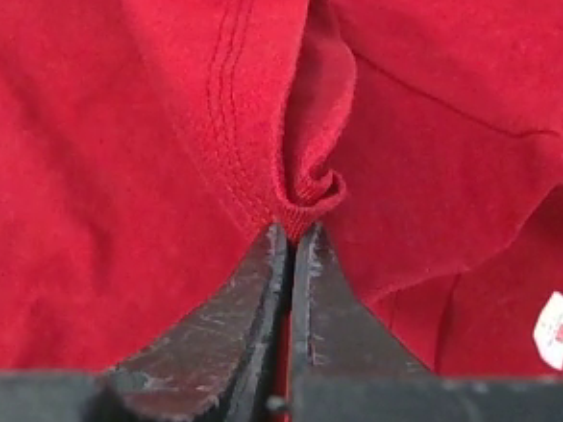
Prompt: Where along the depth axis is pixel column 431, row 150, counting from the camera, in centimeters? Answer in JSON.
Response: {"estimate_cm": 29.0}

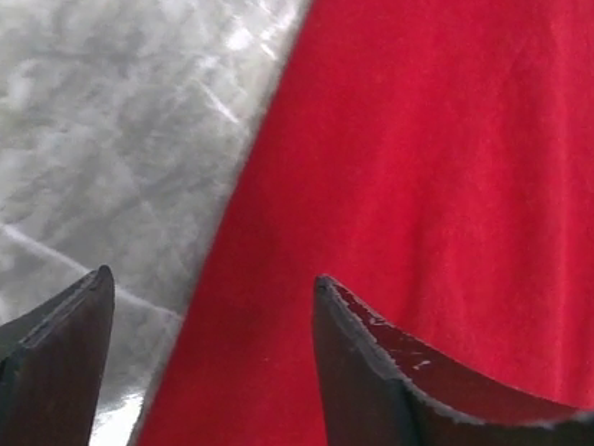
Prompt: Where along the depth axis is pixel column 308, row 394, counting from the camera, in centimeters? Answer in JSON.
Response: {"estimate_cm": 18.8}

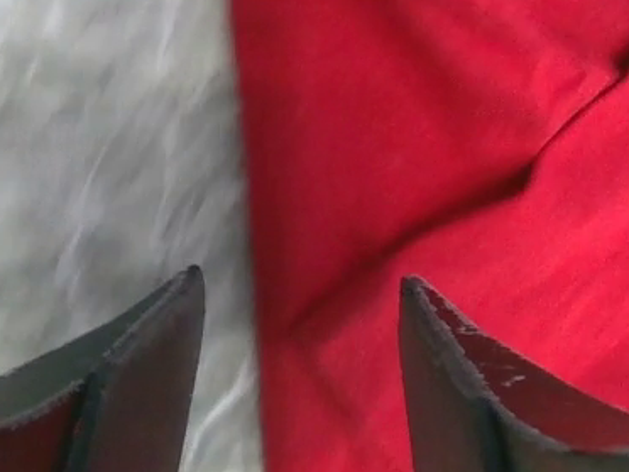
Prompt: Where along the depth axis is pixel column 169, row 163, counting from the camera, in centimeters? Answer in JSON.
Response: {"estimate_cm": 14.2}

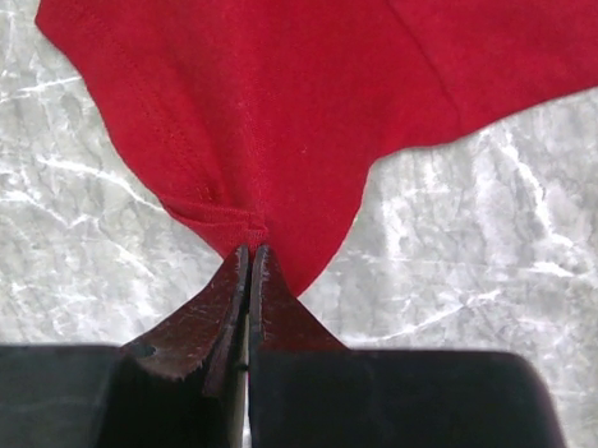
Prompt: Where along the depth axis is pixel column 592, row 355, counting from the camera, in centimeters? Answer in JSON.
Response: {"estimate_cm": 27.9}

